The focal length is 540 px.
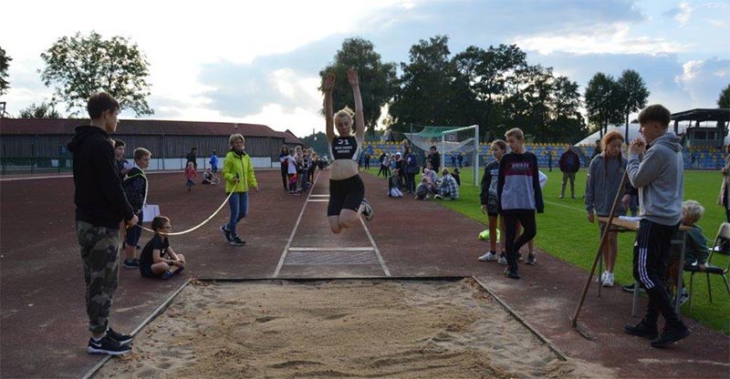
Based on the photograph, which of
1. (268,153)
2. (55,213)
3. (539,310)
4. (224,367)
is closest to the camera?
(224,367)

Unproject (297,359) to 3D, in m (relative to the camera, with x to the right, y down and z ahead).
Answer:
(-0.59, 1.49, 4.75)

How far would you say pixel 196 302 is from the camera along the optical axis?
21.8ft

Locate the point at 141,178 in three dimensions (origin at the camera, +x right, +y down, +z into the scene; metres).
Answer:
(-3.51, -0.18, 8.52)

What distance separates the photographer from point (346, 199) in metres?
6.76

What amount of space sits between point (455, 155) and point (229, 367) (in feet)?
166

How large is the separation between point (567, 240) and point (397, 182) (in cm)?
1327

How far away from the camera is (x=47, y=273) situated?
8258 millimetres

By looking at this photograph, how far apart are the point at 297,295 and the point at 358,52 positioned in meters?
68.4

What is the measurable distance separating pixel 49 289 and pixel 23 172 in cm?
4554

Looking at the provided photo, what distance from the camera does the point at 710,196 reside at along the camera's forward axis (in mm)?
22922

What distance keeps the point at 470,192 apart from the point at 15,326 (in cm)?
2108

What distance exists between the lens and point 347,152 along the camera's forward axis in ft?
21.9

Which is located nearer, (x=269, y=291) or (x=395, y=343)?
(x=395, y=343)

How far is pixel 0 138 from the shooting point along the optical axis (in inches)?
2276

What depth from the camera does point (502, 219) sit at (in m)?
8.98

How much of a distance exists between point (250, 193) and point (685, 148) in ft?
208

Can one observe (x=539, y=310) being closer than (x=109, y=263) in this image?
No

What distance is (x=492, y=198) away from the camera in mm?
9203

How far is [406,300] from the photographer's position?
6730 mm

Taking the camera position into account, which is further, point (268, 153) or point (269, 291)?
point (268, 153)

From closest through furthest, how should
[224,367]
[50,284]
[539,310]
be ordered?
[224,367] < [539,310] < [50,284]

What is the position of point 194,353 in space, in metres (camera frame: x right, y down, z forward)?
(-1.55, 1.50, 4.94)
